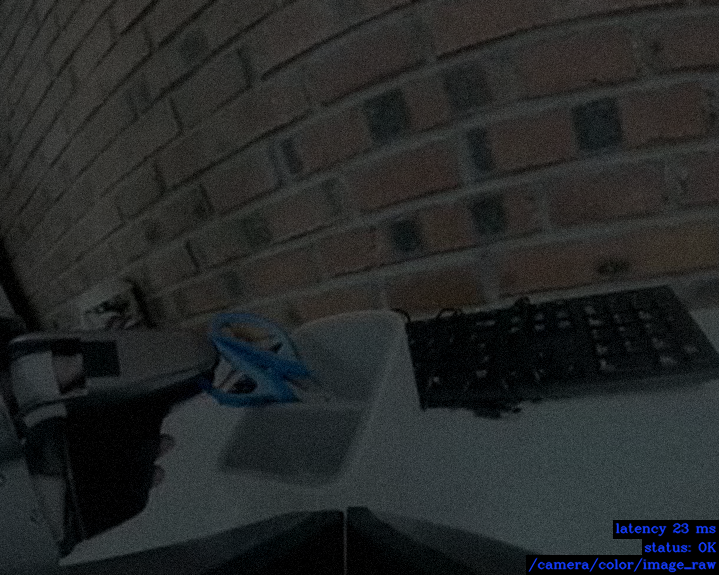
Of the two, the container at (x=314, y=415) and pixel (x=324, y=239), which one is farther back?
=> I'd go with pixel (x=324, y=239).
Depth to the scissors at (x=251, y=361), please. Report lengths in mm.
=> Approximately 219 mm.
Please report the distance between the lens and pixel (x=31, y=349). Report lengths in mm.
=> Somewhere near 125 mm.
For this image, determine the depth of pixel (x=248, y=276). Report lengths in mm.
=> I'd say 448 mm.
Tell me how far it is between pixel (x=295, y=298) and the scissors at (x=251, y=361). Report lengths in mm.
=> Somewhere around 218 mm.
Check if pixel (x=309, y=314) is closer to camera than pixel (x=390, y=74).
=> No.
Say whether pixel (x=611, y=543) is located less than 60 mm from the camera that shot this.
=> No.
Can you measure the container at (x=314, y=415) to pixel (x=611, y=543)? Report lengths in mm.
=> About 172 mm, straight-line.
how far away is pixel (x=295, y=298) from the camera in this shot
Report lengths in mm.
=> 434 mm or so.
